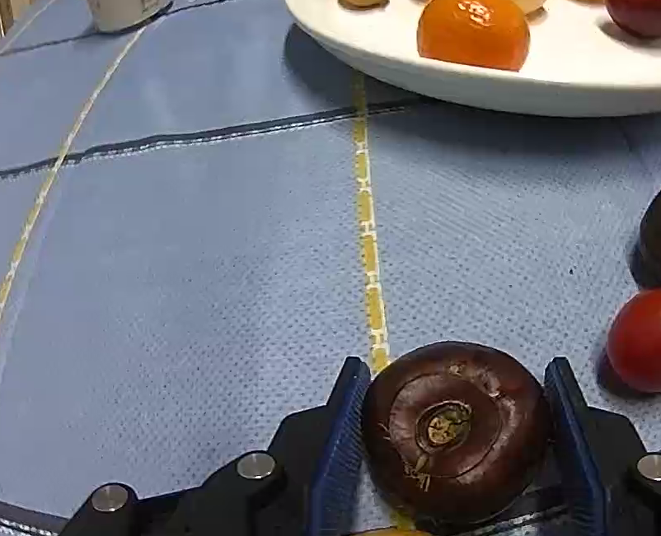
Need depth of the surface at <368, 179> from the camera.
7.3 inches.
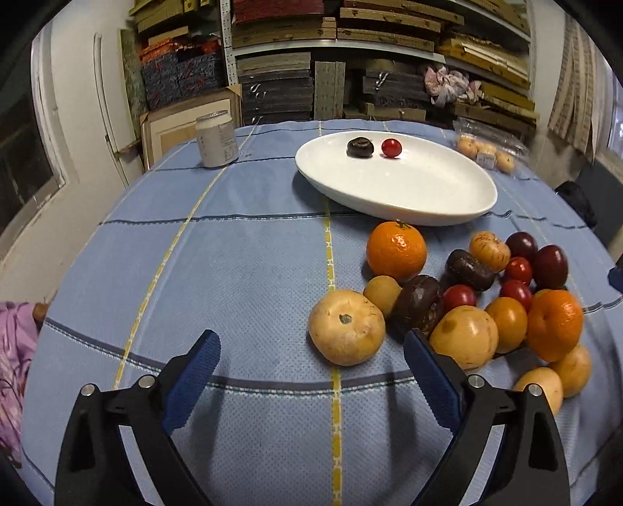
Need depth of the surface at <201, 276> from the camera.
7.4 inches.
